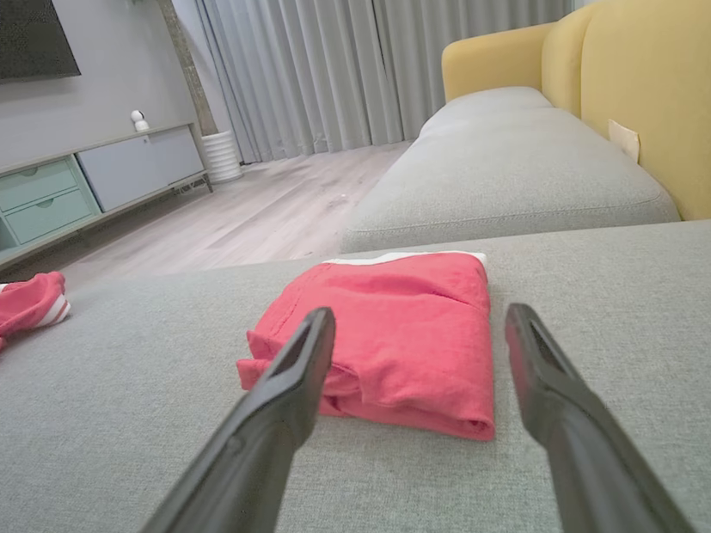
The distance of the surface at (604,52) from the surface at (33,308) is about 52 in.
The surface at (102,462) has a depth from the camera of 11 in.
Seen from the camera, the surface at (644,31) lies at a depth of 30 in.
